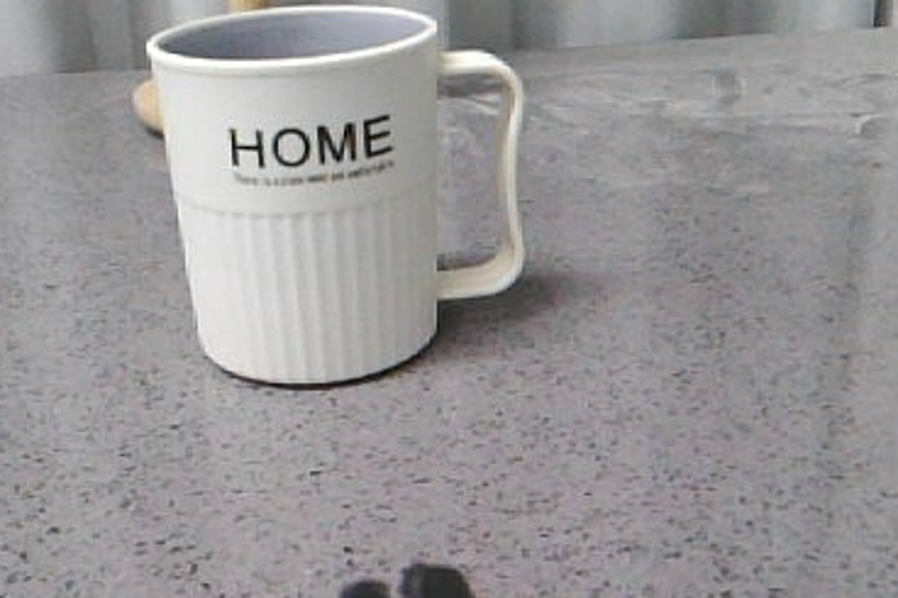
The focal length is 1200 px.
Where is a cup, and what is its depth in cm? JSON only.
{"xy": [303, 137], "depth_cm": 31.6}
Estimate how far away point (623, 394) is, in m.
0.340
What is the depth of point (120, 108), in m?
0.663
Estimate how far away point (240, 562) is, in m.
0.277
